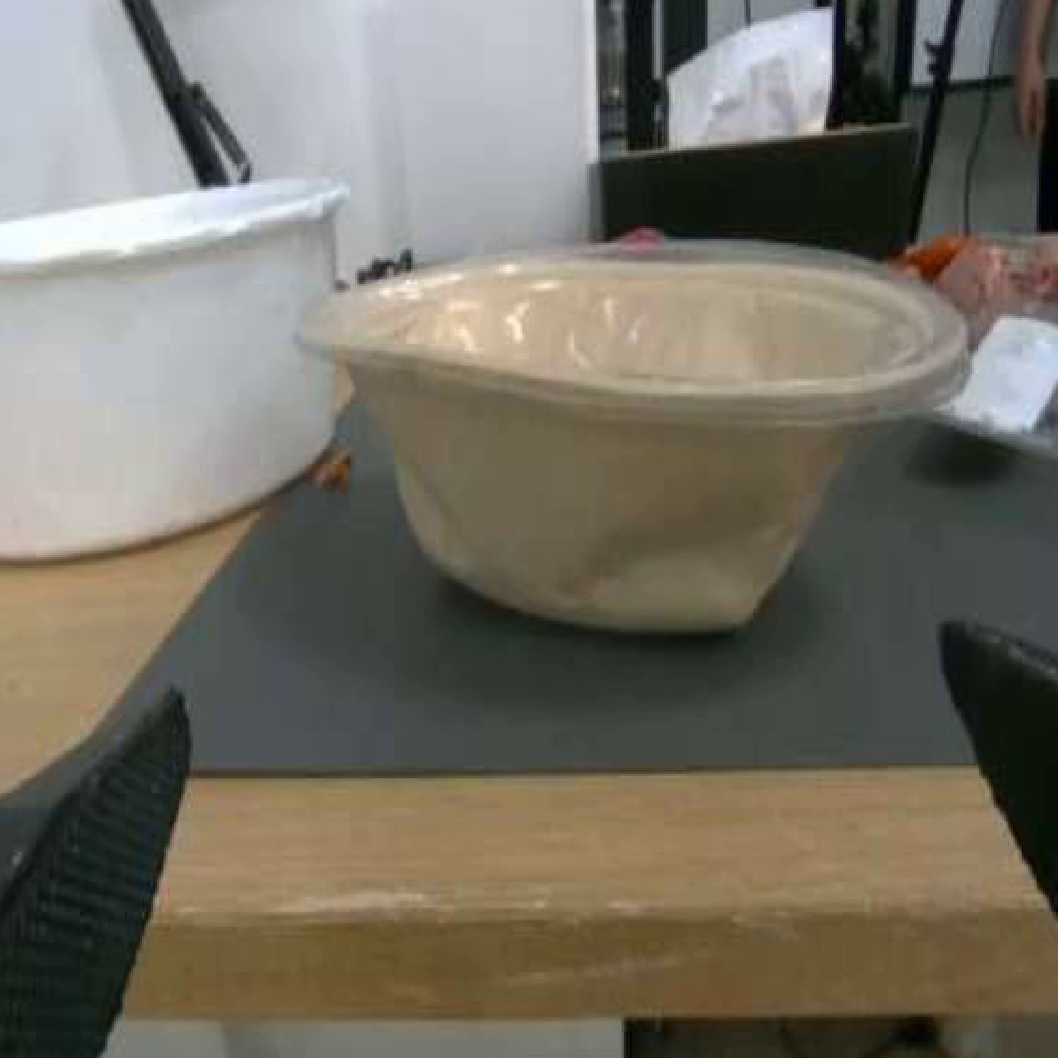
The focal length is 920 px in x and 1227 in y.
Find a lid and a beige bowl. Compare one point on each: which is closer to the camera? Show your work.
Lid: at (668, 329), depth: about 32.5 cm
Beige bowl: at (617, 423), depth: about 21.9 cm
Compare the depths: 21.9 < 32.5
Closer to the camera: beige bowl
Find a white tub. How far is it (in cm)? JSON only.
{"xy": [88, 376], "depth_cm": 33.3}
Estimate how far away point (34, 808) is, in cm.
8.9
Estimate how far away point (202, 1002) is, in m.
0.201
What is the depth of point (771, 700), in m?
0.239
